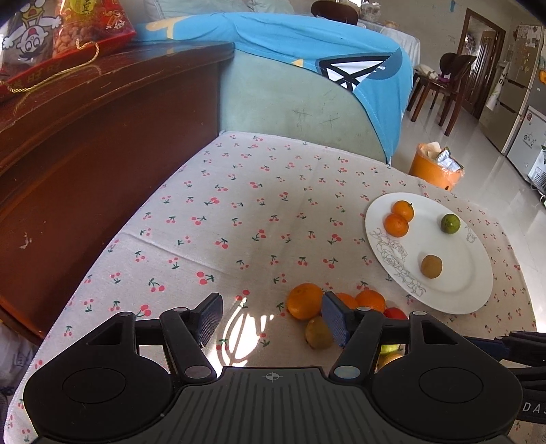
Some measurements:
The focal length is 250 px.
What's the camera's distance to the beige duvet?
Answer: No beige duvet in view.
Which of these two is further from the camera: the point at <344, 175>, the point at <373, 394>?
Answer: The point at <344, 175>.
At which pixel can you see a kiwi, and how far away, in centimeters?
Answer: <319, 333>, 19.0cm
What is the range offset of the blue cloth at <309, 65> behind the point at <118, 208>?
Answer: About 7.7cm.
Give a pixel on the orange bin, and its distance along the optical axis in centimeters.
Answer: <435, 167>, 68.8cm
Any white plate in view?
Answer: Yes.
